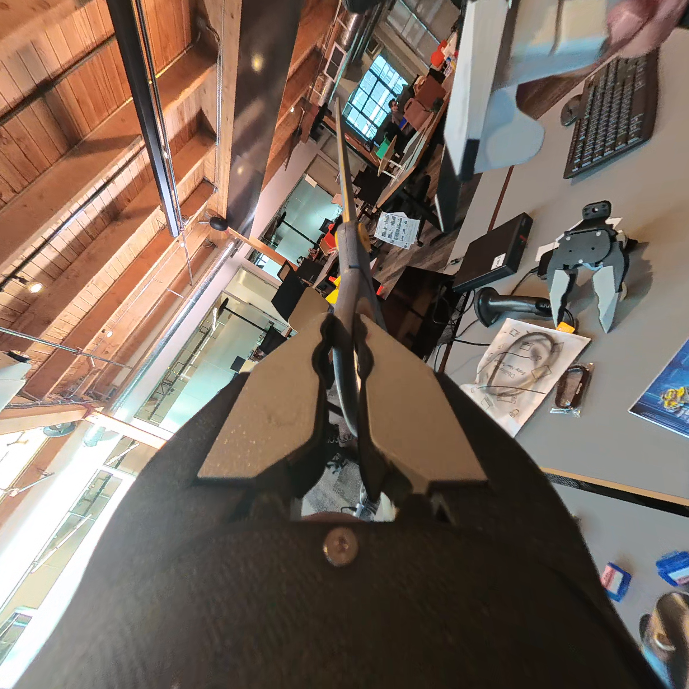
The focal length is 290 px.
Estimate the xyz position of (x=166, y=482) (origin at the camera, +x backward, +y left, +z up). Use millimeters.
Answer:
(-63, 39, -30)

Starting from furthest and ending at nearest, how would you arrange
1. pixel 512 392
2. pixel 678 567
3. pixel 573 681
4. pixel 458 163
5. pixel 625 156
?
1. pixel 625 156
2. pixel 512 392
3. pixel 678 567
4. pixel 458 163
5. pixel 573 681

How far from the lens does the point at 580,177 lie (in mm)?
690

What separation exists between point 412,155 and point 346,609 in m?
3.430

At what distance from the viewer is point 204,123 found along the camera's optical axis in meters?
4.510

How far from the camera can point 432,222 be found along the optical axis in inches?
121.38

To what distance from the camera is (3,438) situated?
4409 mm

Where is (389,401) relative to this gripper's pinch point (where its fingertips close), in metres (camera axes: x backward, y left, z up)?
(0.068, -0.013, -0.032)

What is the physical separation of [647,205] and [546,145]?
1.804 ft

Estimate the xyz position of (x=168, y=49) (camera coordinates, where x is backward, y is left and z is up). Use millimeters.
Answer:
(-3102, 1889, 3163)

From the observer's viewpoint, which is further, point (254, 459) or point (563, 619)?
point (254, 459)

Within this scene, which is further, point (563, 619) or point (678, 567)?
point (678, 567)

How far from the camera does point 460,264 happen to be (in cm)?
96.0

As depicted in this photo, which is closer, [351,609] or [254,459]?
[351,609]

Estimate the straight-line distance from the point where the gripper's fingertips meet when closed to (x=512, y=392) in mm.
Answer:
476

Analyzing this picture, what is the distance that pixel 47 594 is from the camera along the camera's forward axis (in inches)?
196.44

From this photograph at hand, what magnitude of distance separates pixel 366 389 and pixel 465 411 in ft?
0.094

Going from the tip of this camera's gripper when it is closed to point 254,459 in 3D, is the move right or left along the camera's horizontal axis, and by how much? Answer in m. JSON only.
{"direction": "left", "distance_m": 0.021}

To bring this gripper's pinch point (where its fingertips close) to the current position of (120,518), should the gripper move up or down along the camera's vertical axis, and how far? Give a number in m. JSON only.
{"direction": "down", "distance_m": 0.049}

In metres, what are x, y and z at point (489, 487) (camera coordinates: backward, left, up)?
(-0.063, -0.031, -0.031)

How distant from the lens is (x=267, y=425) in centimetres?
7.7

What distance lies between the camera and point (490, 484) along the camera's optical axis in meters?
0.063

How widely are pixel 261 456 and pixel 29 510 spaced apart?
775.5 centimetres

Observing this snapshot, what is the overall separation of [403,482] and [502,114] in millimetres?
226

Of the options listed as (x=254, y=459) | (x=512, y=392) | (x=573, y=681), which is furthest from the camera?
(x=512, y=392)

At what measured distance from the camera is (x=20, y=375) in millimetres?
2408
